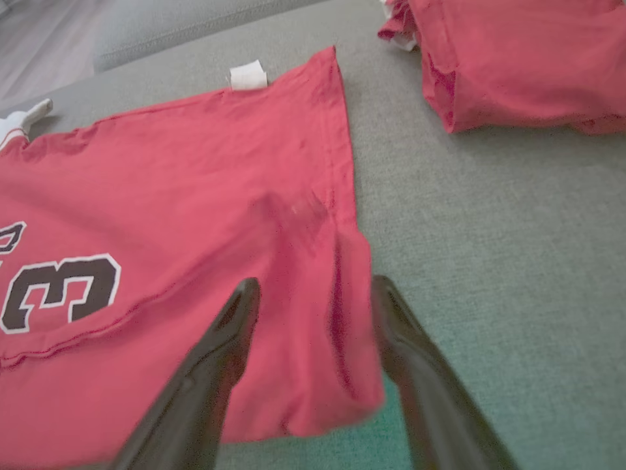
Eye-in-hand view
Along the camera's viewing axis, the spot at pixel 186,167 is 21 centimeters out.
The depth offset of the spot at pixel 354,38 relative to the spot at pixel 433,117 is 7 centimeters.
The spot at pixel 417,186 appears at a camera distance of 18 centimeters.
In the comparison between the spot at pixel 12,220 and the spot at pixel 193,35, the closer to the camera is the spot at pixel 12,220.
